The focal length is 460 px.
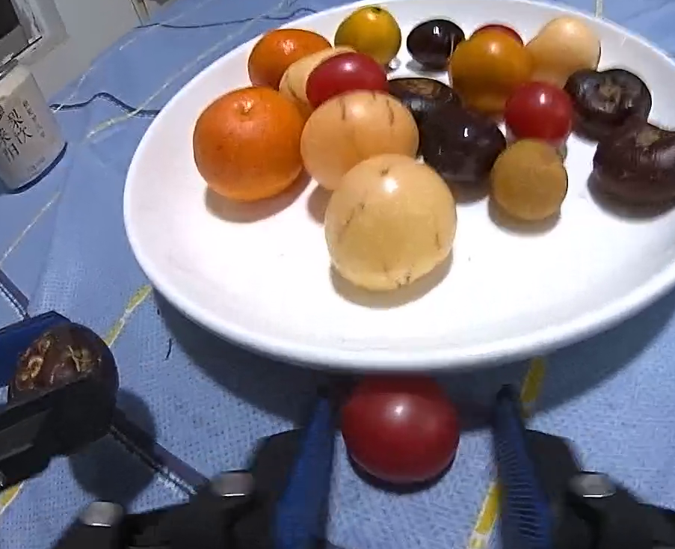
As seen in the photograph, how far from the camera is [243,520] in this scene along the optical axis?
0.07 meters

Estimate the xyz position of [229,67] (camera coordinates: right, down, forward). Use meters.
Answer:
(-0.064, -0.116, 0.238)

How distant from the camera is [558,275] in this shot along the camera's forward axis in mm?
133

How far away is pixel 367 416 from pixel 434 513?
0.113 ft

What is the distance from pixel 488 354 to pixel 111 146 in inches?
11.31

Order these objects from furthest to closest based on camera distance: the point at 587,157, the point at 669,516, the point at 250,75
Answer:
1. the point at 250,75
2. the point at 587,157
3. the point at 669,516

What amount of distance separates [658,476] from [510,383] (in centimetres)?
5.2

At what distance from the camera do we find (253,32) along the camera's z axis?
369 millimetres

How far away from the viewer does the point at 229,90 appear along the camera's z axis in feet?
0.78

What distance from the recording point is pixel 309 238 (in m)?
0.17

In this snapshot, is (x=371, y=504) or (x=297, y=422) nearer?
(x=371, y=504)

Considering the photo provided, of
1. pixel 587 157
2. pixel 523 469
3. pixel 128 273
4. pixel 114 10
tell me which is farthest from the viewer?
pixel 114 10

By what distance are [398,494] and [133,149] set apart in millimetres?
263

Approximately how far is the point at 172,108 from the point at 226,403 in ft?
0.49

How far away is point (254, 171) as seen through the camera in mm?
168

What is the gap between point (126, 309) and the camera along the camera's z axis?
0.605ft

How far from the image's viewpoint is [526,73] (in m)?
0.18

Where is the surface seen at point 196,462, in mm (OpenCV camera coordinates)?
(-47, 59, 134)

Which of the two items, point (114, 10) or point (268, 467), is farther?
point (114, 10)

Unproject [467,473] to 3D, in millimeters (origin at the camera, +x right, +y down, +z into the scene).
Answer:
(34, 54, 113)

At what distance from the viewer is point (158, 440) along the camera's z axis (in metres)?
0.14

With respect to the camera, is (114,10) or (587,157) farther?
(114,10)

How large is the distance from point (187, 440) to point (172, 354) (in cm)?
3.6
